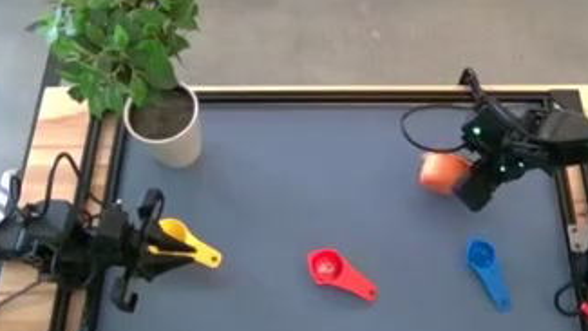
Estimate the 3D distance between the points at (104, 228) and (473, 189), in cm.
56.8
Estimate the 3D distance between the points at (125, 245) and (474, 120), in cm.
54.3
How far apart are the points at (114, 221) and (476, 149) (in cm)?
56.2
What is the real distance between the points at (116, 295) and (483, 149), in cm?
59.7
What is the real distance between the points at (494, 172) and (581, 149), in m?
0.198
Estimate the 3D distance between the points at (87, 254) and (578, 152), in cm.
70.4
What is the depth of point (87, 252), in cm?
84.2
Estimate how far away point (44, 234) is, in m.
0.772
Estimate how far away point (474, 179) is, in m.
0.943
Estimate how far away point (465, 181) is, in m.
0.940
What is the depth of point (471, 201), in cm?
94.1
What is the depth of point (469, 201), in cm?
94.2
